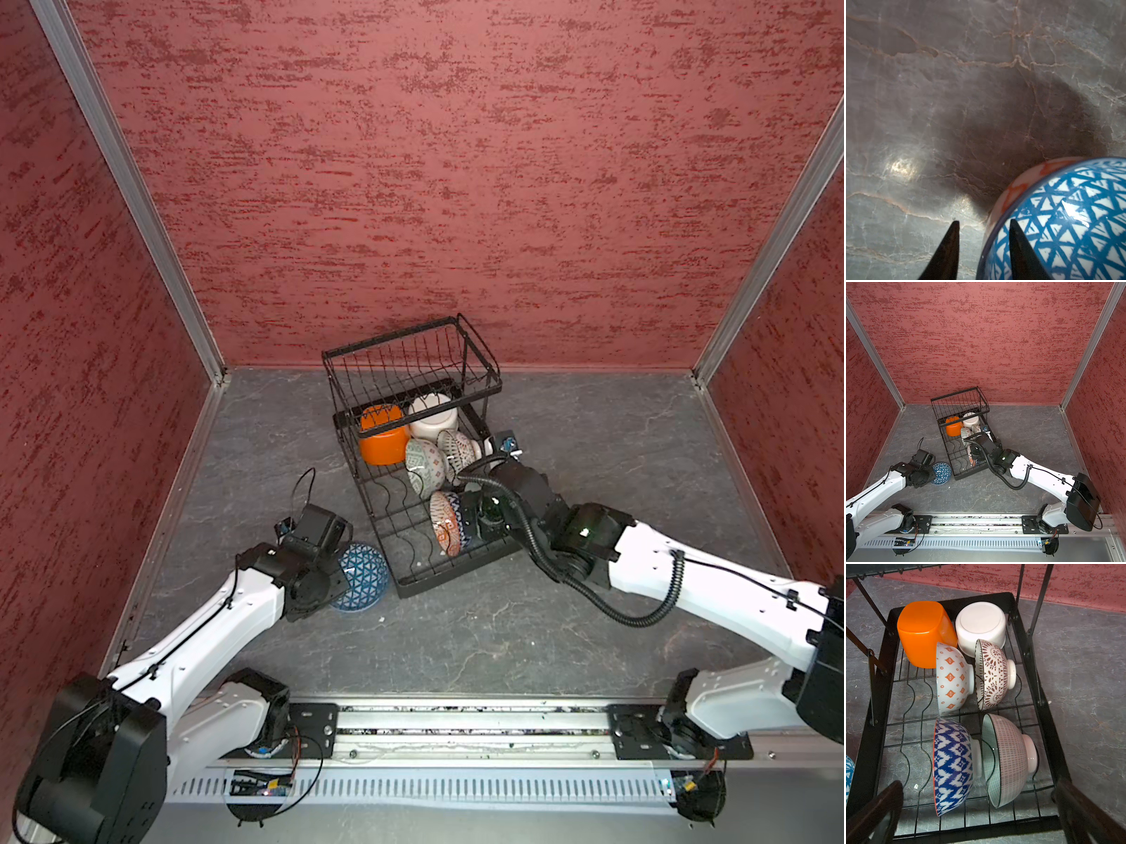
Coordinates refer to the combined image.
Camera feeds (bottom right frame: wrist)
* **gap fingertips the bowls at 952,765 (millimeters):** 82
